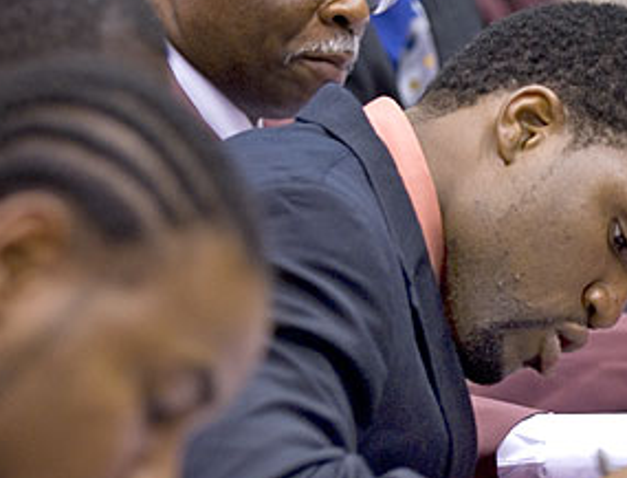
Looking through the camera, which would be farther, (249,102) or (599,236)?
(249,102)

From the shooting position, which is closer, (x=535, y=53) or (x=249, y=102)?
(x=535, y=53)

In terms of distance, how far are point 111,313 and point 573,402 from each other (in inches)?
96.7

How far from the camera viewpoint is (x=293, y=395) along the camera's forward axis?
284 cm

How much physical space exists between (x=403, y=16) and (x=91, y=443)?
395 cm

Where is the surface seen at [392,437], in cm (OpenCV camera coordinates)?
(6, 15, 323)

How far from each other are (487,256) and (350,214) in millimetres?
364

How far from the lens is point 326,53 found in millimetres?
4604

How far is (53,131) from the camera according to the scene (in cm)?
204

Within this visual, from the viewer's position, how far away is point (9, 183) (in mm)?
1996

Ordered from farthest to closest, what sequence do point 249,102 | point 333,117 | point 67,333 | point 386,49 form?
point 386,49 → point 249,102 → point 333,117 → point 67,333

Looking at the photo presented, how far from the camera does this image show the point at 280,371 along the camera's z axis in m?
2.85

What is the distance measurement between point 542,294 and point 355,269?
1.31 ft

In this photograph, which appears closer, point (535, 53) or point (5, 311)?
point (5, 311)

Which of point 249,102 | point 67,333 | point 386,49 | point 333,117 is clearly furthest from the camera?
point 386,49

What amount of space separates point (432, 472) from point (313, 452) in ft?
1.82

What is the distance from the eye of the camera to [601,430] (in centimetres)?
373

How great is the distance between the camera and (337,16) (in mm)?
4546

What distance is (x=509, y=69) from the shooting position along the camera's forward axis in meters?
3.59

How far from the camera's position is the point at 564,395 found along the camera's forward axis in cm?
441

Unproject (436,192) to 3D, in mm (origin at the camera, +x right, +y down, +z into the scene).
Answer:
(98, -37, 3500)

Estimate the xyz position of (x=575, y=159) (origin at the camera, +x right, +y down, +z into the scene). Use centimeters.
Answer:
(20, -6, 343)

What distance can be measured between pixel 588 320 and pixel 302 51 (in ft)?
3.89
